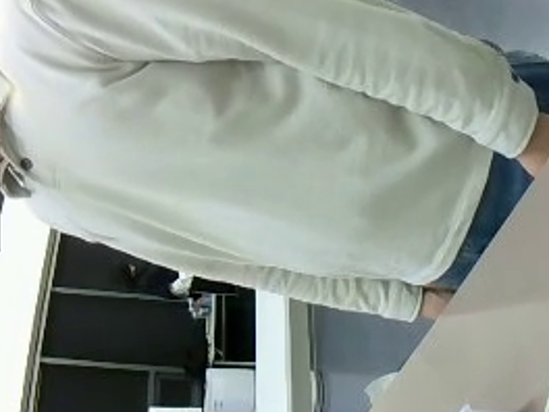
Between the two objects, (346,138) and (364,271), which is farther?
(364,271)

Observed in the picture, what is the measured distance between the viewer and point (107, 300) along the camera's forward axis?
19.359 ft

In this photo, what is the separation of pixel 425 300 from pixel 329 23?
454 millimetres

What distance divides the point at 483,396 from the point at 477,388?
19mm

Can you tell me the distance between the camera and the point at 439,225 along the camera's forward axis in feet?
3.021

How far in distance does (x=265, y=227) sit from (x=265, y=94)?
0.167 m

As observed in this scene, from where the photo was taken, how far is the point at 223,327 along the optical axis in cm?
561.1

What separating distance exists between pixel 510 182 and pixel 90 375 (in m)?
5.287

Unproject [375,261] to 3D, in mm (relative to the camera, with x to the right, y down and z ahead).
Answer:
(128, 70, 947)

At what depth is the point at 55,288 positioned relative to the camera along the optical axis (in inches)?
232.47

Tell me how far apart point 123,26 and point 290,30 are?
0.182 metres

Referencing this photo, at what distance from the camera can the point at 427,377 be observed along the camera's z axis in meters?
0.993

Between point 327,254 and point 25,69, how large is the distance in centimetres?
43.3

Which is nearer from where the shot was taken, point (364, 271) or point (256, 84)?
point (256, 84)

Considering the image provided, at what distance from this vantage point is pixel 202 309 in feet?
19.325

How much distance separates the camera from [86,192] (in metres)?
0.915

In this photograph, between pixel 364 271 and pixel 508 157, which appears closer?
pixel 508 157

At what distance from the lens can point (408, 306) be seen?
1.052 metres

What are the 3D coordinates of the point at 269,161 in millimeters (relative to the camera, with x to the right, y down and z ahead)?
(-7, -52, 868)

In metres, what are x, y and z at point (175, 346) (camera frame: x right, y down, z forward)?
(-0.791, 1.095, 5.813)

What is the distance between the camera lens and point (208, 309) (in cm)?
583.7
